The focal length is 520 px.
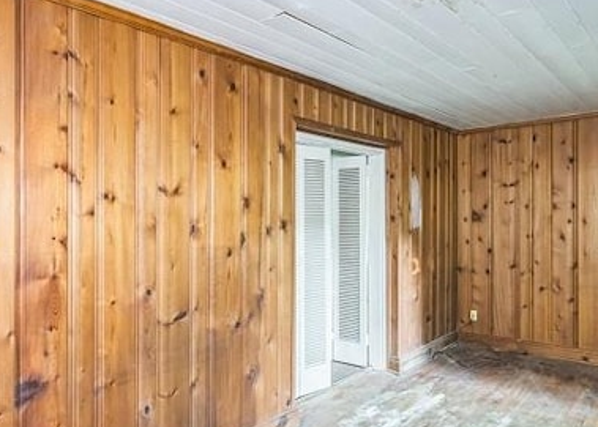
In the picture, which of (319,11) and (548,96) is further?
(548,96)

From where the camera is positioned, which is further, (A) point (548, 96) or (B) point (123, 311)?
(A) point (548, 96)

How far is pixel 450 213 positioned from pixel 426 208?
1.92 feet

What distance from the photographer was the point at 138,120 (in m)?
2.45

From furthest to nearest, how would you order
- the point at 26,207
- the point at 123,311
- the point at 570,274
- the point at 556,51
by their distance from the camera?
the point at 570,274 > the point at 556,51 > the point at 123,311 > the point at 26,207

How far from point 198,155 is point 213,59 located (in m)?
0.56

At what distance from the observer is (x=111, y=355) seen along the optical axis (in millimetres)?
2350

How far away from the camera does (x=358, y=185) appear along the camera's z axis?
4.83 m

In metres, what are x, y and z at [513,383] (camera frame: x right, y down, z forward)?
(1.78, 1.43, 4.52)

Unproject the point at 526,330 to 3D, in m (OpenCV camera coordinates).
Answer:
(2.29, 1.18, 5.49)

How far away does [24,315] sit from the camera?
80.0 inches

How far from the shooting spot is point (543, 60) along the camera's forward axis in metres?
3.33

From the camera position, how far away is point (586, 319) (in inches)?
204

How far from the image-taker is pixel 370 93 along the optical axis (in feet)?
13.3

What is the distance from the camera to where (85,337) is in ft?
7.37

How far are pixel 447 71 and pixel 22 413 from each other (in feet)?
10.3

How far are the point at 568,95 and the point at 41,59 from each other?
3952 millimetres

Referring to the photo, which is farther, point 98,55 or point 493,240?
point 493,240

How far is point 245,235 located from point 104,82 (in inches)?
48.5

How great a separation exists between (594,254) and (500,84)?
2245 millimetres

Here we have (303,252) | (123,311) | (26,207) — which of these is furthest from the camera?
(303,252)

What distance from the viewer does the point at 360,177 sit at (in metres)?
4.82

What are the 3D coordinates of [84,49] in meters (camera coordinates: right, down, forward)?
(-0.96, -0.74, 2.22)
